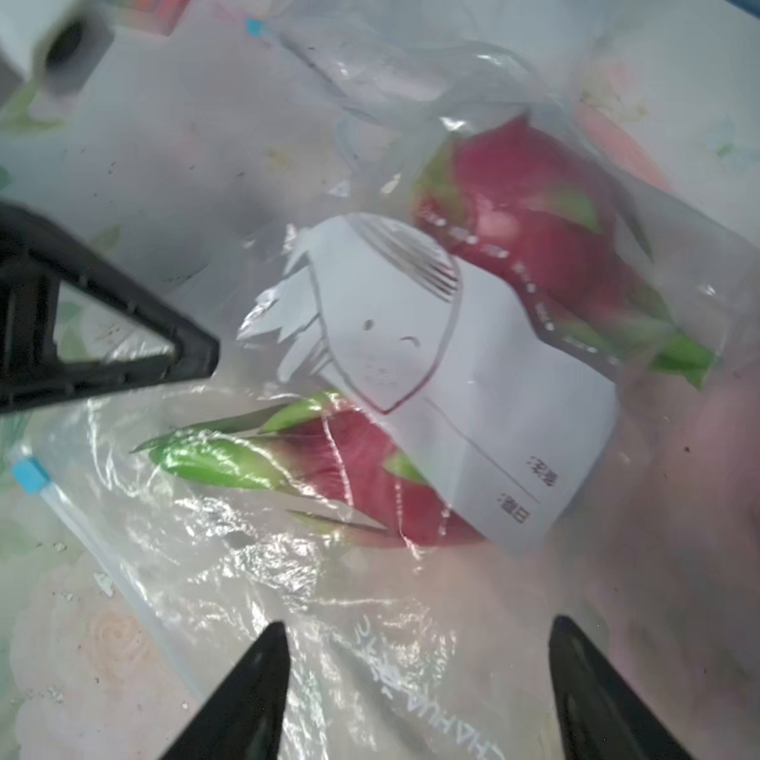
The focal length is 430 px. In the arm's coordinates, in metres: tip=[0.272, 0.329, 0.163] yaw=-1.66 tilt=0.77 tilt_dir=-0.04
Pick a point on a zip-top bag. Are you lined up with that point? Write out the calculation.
Zip-top bag: pixel (254, 592)
Spot straight below the gripper: (421, 580)
Error right in the picture ≈ -0.093 m
Error up in the picture ≈ -0.007 m
Picture right, in the arm's axes = (cos(yaw), sin(yaw)) = (cos(-1.66), sin(-1.66)) = (-0.089, -0.996)
Picture up, in the arm's axes = (-sin(yaw), cos(yaw)) = (0.996, -0.089)
Move = error right · picture right + error up · picture up = -0.093 · (-0.089, -0.996) + (-0.007) · (0.996, -0.089) = (0.001, 0.093) m
Target = tip + move = (0.272, 0.329) + (0.001, 0.093) = (0.273, 0.422) m
Length of the move = √(0.001² + 0.093²) = 0.093 m
Lined up (within 0.02 m)? 0.093 ≥ 0.02, so no
